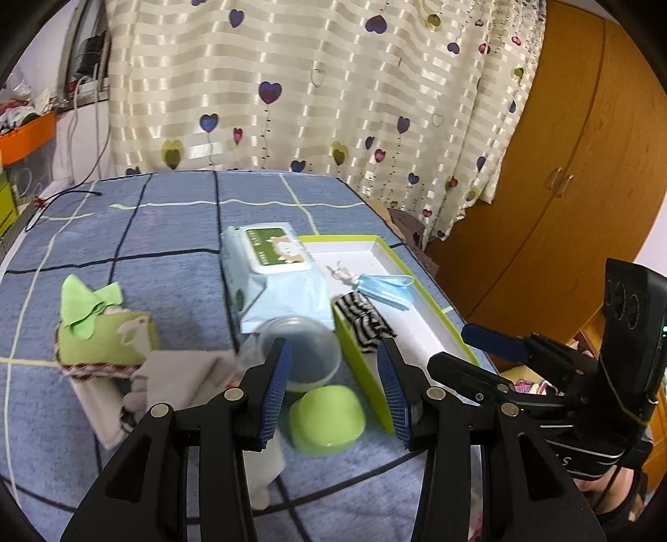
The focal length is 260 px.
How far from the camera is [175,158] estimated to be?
476 millimetres

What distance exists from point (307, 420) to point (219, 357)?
7.6 cm

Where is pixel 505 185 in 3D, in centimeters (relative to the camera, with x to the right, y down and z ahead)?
(70.7, -38.2, 81.1)

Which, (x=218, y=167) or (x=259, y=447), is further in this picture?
(x=218, y=167)

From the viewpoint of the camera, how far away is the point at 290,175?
60.9 centimetres

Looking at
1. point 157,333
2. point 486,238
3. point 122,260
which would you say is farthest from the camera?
point 486,238

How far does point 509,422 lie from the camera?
0.056 meters

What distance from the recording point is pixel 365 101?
584mm

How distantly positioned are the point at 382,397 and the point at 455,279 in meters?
1.020

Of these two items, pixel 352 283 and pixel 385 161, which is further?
pixel 385 161

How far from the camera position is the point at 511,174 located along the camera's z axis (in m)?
0.774

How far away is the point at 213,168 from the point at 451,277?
1.054 m

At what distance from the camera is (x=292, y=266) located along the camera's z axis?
256 millimetres

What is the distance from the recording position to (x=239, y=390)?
0.079 meters

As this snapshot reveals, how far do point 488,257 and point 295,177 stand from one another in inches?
32.88

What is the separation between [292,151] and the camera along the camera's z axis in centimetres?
64.1

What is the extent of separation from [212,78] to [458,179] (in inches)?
35.56

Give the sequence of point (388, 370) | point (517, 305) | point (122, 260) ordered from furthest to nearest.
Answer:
point (517, 305) > point (122, 260) > point (388, 370)

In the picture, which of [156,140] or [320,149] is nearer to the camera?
[156,140]

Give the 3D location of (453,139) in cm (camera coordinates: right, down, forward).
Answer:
(43.8, -50.4, 74.6)

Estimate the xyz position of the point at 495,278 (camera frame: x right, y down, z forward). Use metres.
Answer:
(0.688, -0.006, 0.915)

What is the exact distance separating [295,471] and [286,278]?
18.3cm

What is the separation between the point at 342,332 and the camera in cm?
27.5
